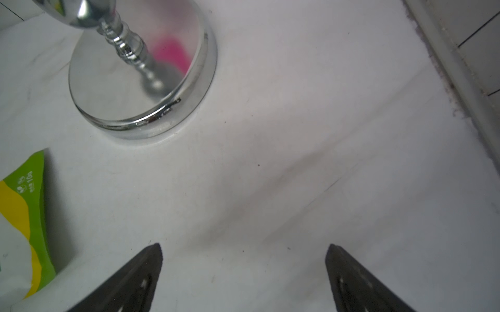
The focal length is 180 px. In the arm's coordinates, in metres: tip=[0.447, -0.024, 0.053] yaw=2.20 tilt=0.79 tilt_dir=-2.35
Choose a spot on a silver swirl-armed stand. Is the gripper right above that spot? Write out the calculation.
Silver swirl-armed stand: at (141, 80)
Where the gripper would land: (253, 245)
Offset right in the image ≈ -0.096 m
Offset up in the image ≈ 0.126 m
Image right, in the arm's axes = (cos(yaw), sin(yaw)) = (cos(2.20), sin(2.20)) = (-0.589, 0.808)
Image up, in the arm's axes = (-sin(yaw), cos(yaw)) = (-0.808, -0.589)
Move = offset right · image right + offset up · image up = -0.096 · (-0.589, 0.808) + 0.126 · (-0.808, -0.589) = (-0.045, -0.152) m
Target = tip + move = (0.447, -0.024) + (-0.045, -0.152) = (0.402, -0.176) m
Length of the move = √((-0.045)² + (-0.152)²) = 0.159 m
Lined up (within 0.02 m)? 0.159 ≥ 0.02, so no
